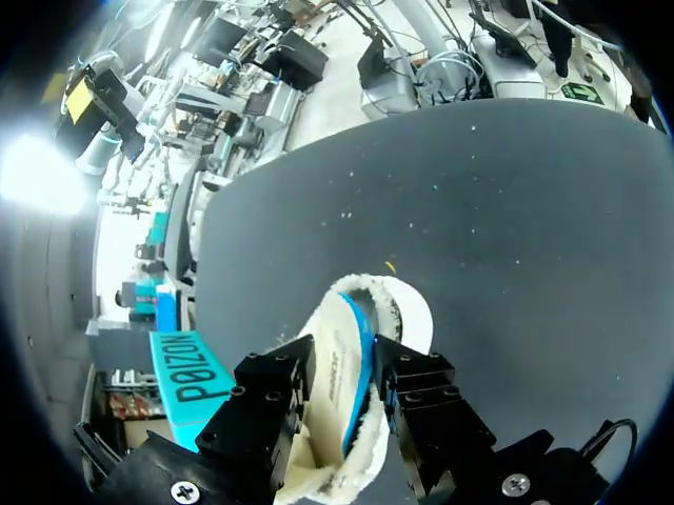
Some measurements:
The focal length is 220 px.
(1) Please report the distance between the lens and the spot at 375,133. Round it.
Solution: 8 in or so.
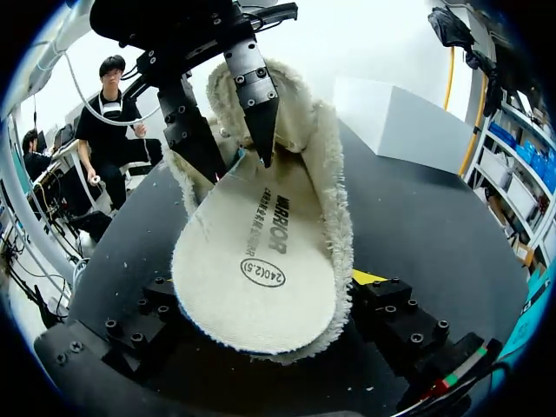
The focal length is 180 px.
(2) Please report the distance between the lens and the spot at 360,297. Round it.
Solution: 3 in or so.
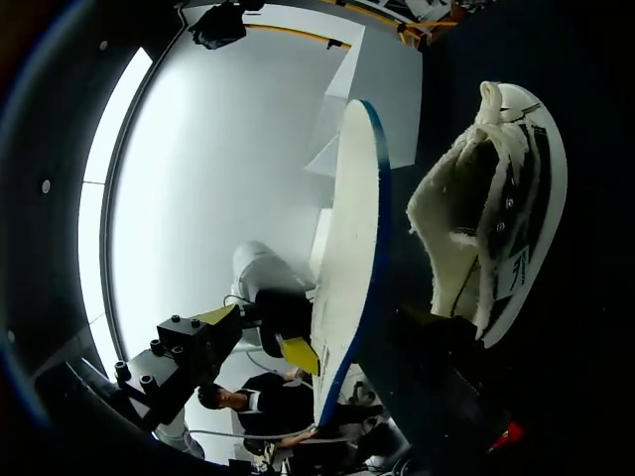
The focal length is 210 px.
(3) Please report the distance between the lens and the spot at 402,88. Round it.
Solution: 12 in or so.
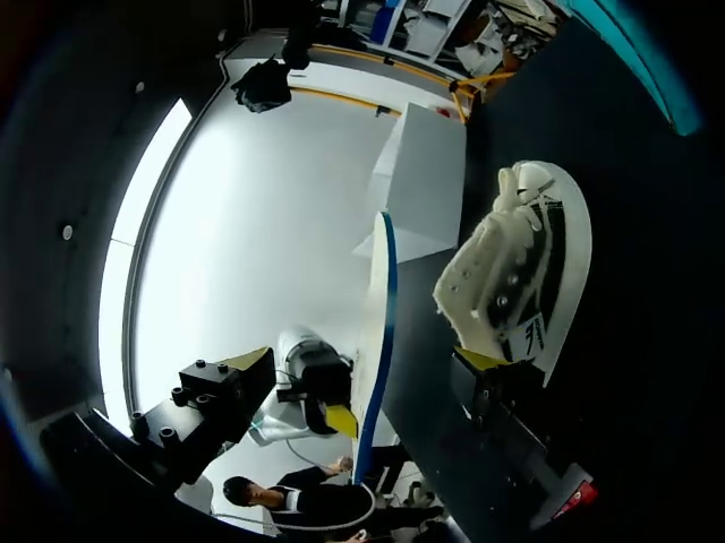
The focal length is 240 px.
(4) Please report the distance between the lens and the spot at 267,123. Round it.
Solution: 62 in or so.
